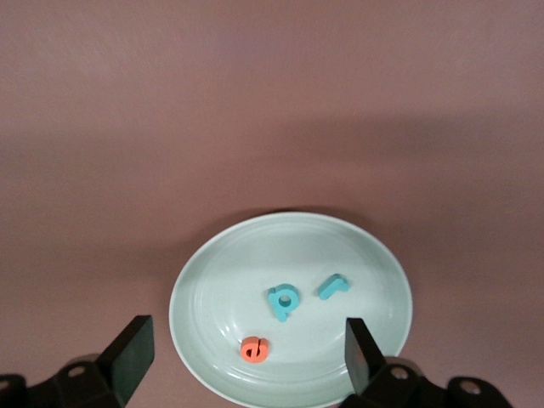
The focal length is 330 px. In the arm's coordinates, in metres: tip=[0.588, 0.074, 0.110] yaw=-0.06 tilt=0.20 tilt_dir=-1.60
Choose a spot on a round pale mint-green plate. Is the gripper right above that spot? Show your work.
Round pale mint-green plate: at (219, 308)
Where the gripper would land: (258, 238)
Error right in the picture ≈ -0.036 m
Error up in the picture ≈ -0.067 m
Picture right, in the arm's axes = (cos(yaw), sin(yaw)) = (cos(-0.06), sin(-0.06)) = (0.998, -0.060)
Picture up, in the arm's axes = (-sin(yaw), cos(yaw)) = (0.060, 0.998)
Move = error right * picture right + error up * picture up = -0.036 * (0.998, -0.060) + (-0.067) * (0.060, 0.998) = (-0.040, -0.065) m
Target = tip + move = (0.588, 0.074) + (-0.040, -0.065) = (0.548, 0.009) m
Length of the move = sqrt((-0.040)^2 + (-0.065)^2) = 0.076 m
Lined up (within 0.02 m)? 0.076 >= 0.02, so no
